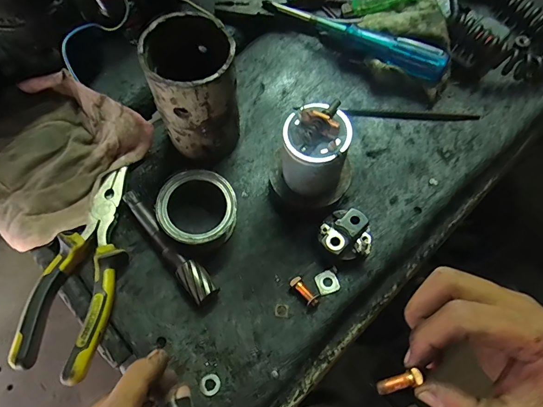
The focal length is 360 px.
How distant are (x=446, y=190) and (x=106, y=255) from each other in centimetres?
29.9

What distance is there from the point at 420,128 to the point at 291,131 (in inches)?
6.57

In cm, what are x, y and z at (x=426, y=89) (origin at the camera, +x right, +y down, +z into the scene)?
(15.5, -11.2, 37.2)

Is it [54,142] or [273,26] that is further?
[273,26]

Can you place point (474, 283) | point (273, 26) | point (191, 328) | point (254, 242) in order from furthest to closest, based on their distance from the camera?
point (273, 26), point (254, 242), point (191, 328), point (474, 283)

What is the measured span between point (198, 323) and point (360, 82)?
29.0 centimetres

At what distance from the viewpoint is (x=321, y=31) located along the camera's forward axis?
1.284 ft

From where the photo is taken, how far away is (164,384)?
8.82 inches

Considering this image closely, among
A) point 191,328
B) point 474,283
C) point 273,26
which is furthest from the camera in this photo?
point 273,26

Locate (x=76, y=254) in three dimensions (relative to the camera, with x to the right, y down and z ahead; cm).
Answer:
(-15.6, 4.1, 28.7)

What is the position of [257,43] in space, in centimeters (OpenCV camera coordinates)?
(-1.6, -17.4, 41.0)

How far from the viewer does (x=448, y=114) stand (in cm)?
37.0

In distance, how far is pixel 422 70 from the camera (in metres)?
0.364

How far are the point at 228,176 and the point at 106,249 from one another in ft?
0.409

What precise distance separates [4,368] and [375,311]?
1230 millimetres

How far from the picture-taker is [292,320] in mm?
288

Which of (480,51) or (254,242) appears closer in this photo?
(254,242)

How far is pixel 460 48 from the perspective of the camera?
0.376 metres

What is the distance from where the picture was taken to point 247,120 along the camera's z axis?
1.217 feet

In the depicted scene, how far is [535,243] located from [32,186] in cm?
147.3

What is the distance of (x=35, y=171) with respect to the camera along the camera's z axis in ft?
1.052

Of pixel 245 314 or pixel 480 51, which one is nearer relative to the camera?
pixel 245 314

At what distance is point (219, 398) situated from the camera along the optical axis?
0.259m
